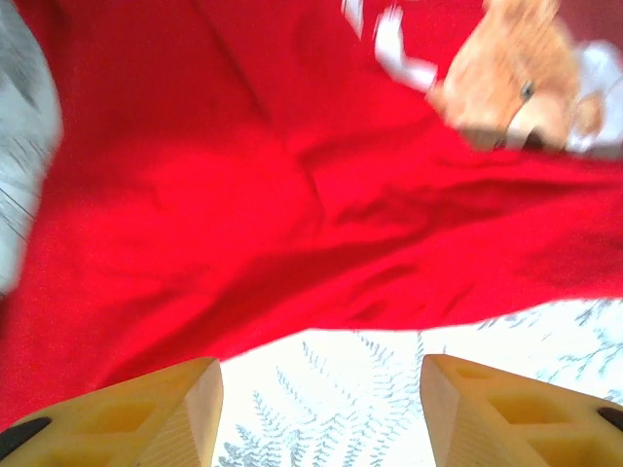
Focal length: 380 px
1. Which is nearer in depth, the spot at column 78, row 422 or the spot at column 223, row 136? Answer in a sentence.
The spot at column 78, row 422 is nearer.
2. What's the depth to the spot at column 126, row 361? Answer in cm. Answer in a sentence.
It's 18.1 centimeters away.
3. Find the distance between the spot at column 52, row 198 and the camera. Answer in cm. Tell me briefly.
Close to 16.6 centimeters.
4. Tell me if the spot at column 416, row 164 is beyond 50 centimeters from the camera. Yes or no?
No.
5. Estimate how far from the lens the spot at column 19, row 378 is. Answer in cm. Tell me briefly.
About 17.0 centimeters.
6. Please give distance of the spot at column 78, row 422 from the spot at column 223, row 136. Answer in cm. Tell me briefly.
Around 14.1 centimeters, point to point.
